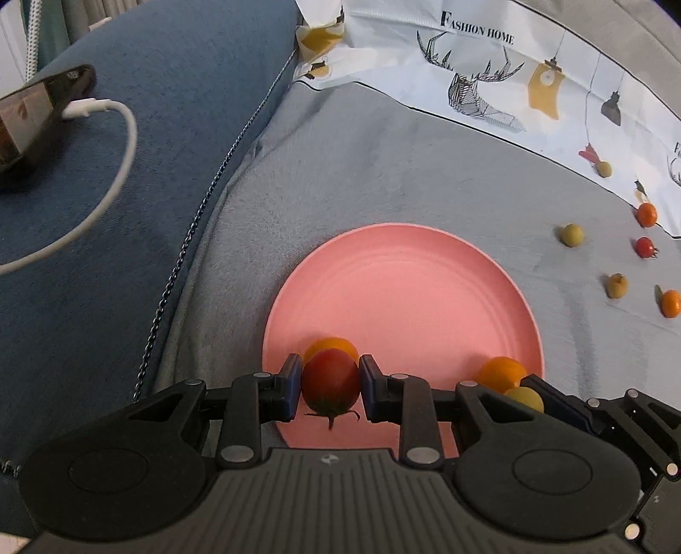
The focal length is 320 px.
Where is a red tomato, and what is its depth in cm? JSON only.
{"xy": [330, 379], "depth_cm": 13.5}
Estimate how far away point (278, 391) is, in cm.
10.4
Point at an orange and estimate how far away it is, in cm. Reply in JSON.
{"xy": [502, 373], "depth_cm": 18.4}
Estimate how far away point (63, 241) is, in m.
0.08
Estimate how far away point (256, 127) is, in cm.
28.8
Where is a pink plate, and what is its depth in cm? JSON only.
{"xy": [419, 301], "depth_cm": 22.7}
